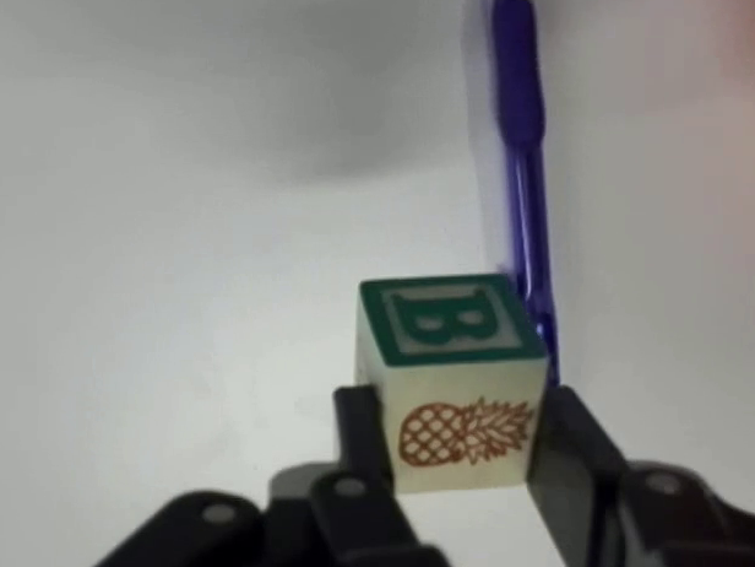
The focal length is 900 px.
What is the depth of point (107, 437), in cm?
26.6
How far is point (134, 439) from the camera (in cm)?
26.7
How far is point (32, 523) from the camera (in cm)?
27.5
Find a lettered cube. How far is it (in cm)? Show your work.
Location: (452, 355)
Edges: (447, 276), (459, 488)
Size in pixels = √((459 - 447)² + (488 - 276)²) = 212 px
True size ≈ 4.0 cm
Depth = focal length · true size / size in pixels = 900 · 4.0 / 212 = 17.0 cm
